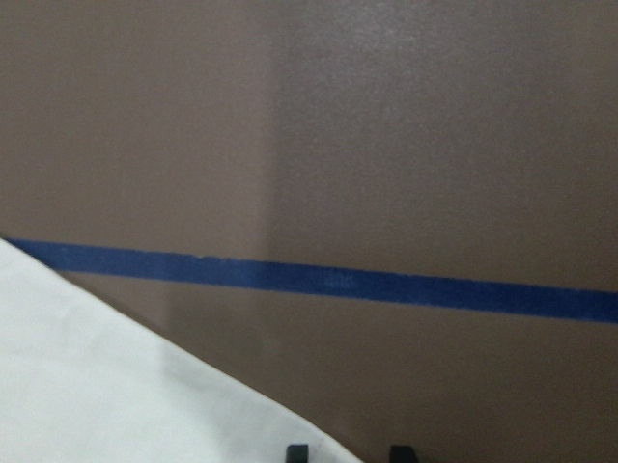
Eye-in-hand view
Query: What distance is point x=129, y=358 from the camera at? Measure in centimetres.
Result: 15.8 centimeters
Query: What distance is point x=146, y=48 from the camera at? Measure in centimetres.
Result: 16.2 centimeters
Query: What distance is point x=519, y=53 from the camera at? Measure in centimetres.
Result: 15.0 centimeters
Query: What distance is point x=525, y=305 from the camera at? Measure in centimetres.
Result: 14.8 centimeters
